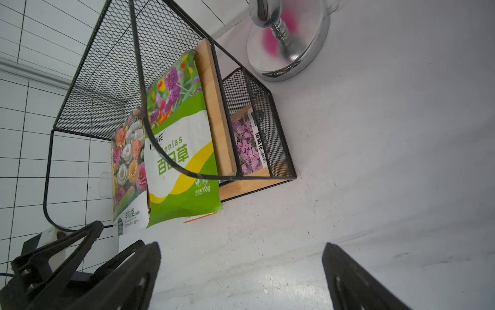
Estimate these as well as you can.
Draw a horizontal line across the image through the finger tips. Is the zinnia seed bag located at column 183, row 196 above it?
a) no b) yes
b)
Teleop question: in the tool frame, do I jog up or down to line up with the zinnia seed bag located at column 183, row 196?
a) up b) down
b)
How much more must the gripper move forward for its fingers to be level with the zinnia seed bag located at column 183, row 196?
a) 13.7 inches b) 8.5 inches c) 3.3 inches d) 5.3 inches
c)
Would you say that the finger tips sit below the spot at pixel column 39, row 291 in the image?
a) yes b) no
b)
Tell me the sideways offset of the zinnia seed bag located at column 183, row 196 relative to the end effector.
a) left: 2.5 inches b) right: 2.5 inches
a)
